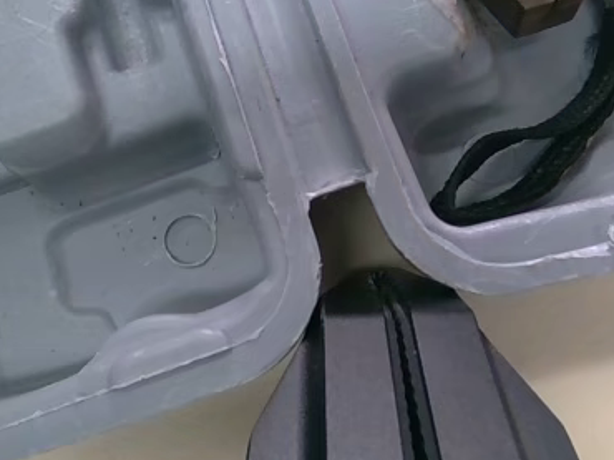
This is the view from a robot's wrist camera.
What's the camera depth reading for point column 261, row 170? No need to be exact. roughly 83 millimetres
Estimate how far from the lens point column 131, row 223 is. No need to be exact. roughly 106 millimetres
Camera-to-point column 223, row 332 range? No need to be exact. roughly 80 millimetres
Point column 141, row 117 is less than 230 millimetres from camera, true? Answer yes or no. yes
what is distance of point column 166, row 236 to the camera
No need to be exact. roughly 105 millimetres
